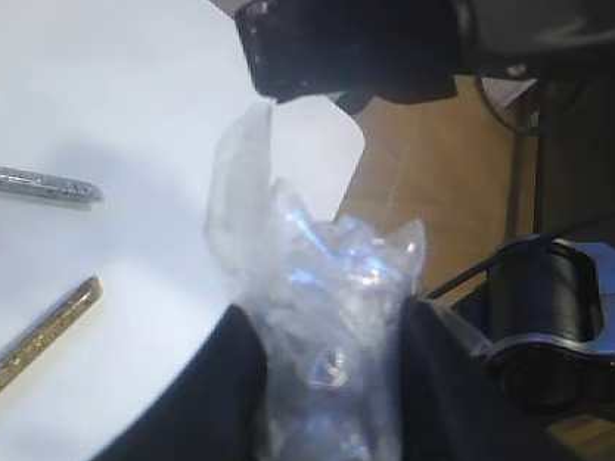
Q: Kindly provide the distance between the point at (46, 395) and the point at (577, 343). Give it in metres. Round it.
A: 0.28 m
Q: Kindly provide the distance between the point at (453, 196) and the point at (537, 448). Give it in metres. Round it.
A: 2.45 m
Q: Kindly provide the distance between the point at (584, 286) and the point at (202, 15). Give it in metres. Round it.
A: 0.43 m
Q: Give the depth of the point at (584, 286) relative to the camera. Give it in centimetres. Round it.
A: 42 cm
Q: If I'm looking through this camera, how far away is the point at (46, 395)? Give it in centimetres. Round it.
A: 40 cm
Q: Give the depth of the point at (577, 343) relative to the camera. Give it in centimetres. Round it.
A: 39 cm
